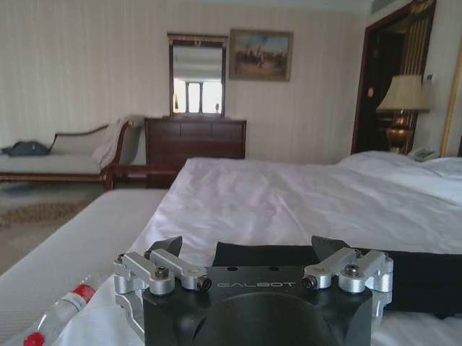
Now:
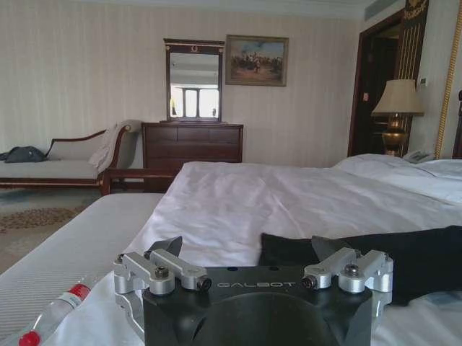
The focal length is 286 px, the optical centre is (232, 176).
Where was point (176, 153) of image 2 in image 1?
[179, 149]
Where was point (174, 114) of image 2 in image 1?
[177, 110]
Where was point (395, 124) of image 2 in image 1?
[401, 121]
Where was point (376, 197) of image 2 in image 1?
[380, 197]
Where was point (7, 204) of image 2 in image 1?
[11, 198]
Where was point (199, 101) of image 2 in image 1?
[202, 97]
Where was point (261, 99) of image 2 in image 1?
[265, 94]
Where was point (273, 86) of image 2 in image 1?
[277, 81]
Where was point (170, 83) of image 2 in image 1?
[172, 78]
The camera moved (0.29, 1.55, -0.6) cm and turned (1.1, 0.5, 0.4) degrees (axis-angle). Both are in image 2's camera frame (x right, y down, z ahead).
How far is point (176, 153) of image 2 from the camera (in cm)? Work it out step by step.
In image 1: (179, 149)
Lens distortion: small
Corrected for the turn = (179, 149) rotated by (-1.1, -0.5, -0.4) degrees = (176, 155)
Disparity in y = 155 − 153 = 2 px, too small to triangulate
Depth by eye ≈ 330.8 cm
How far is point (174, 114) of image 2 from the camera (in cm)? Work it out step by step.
In image 1: (177, 110)
Lens distortion: small
Corrected for the turn = (177, 110) rotated by (-1.1, -0.5, -0.4) degrees = (174, 116)
Disparity in y = 116 − 114 = 2 px, too small to triangulate
Depth by eye ≈ 364.8 cm
